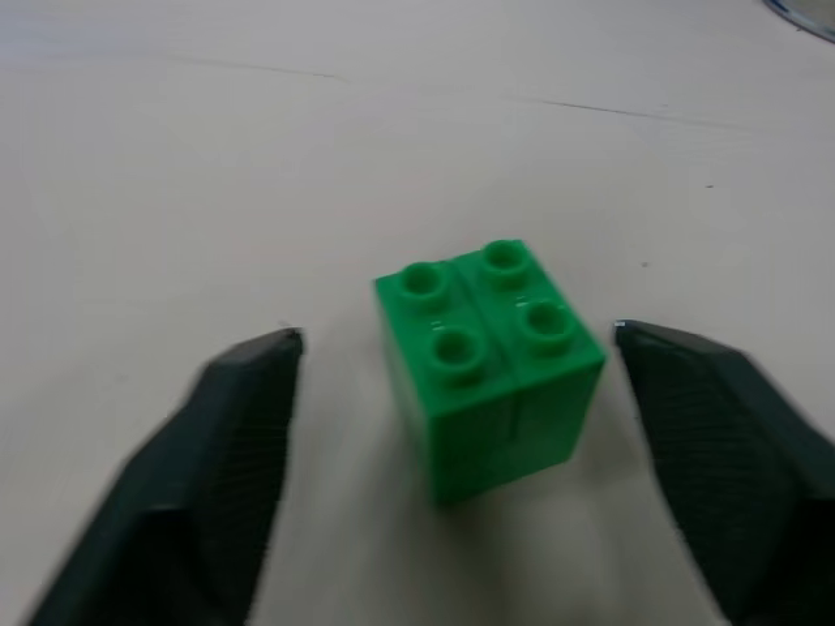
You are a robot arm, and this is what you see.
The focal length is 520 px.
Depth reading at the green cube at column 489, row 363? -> 8.6 cm
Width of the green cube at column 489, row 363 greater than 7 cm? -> nope
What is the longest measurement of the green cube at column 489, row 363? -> 4.7 cm
